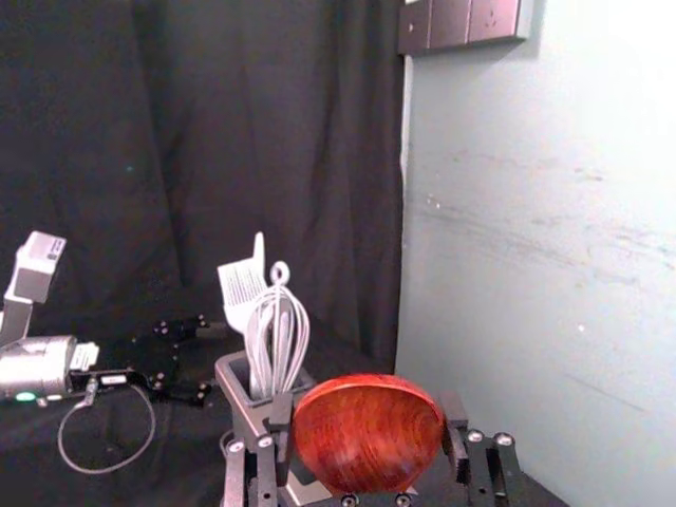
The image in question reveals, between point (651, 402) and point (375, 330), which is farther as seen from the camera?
point (375, 330)

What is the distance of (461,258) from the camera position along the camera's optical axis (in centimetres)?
84.1

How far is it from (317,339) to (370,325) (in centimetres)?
32.6

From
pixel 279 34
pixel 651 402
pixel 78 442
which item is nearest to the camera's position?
pixel 78 442

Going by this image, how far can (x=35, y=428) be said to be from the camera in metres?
0.478

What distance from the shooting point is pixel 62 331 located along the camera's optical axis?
0.728 metres

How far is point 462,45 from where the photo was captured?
2.356ft

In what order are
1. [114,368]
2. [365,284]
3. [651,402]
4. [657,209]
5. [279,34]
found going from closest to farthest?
[114,368]
[657,209]
[651,402]
[279,34]
[365,284]

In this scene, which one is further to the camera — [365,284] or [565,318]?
[365,284]

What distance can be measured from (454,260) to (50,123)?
30.14 inches

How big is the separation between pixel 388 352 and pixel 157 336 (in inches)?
27.08

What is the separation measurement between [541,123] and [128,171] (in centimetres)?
70.9

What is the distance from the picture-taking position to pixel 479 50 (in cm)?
72.5

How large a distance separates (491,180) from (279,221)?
1.443ft

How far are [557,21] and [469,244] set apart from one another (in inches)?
15.46

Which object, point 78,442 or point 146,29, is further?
point 146,29

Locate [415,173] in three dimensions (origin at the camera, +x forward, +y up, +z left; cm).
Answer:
(90.8, 17.6, -17.1)

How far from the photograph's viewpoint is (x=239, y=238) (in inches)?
35.24

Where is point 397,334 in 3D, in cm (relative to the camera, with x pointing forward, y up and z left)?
(104.0, -20.0, -15.1)

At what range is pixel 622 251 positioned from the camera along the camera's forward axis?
596 mm

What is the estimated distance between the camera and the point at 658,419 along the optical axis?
0.596 m

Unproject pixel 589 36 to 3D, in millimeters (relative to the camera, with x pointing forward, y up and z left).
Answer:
(583, 309, -357)

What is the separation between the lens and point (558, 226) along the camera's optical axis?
2.191 feet
